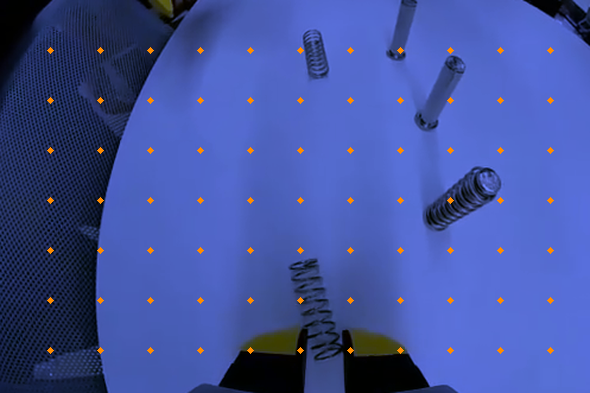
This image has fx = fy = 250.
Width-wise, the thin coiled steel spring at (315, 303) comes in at 16 millimeters.
